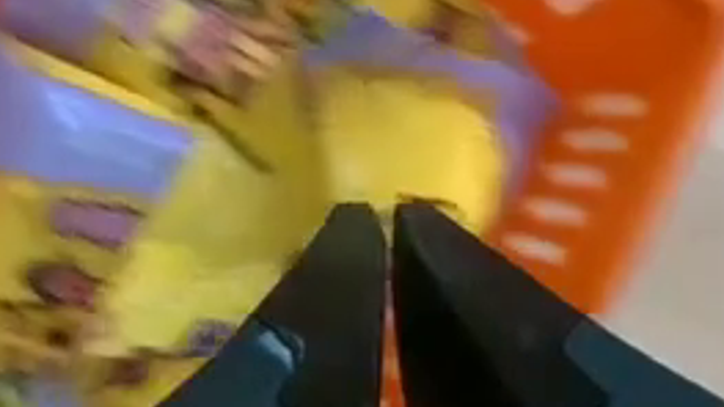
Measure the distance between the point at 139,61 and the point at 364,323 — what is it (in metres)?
0.080

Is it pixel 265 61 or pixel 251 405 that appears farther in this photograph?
pixel 265 61

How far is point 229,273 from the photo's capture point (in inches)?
5.42

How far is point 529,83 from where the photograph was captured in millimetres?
161

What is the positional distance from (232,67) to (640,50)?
0.067 m

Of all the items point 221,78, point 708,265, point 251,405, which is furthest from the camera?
point 708,265

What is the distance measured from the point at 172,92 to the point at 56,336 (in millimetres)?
41

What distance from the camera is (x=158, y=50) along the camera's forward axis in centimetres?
14.0

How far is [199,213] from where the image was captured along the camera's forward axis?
136 mm

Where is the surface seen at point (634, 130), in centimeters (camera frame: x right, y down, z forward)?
(4.4, -1.2, 14.5)

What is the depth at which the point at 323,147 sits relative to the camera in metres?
0.143

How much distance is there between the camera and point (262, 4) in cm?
14.5

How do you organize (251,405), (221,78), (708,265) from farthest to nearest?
(708,265)
(221,78)
(251,405)

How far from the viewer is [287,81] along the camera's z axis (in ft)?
0.476

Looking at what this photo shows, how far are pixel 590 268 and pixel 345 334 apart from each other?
7.2cm

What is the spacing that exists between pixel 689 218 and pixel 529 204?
6.0cm

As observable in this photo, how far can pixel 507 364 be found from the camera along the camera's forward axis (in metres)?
0.070

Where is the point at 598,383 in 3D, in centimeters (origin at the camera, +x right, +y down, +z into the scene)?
(1.7, 1.3, 6.7)

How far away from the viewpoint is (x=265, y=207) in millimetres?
141

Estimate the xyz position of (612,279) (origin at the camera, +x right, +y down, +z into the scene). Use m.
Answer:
(0.036, 0.011, 0.133)

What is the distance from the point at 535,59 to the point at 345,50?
3.7cm

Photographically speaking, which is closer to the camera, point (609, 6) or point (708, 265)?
point (609, 6)

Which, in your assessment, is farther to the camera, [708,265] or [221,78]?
[708,265]
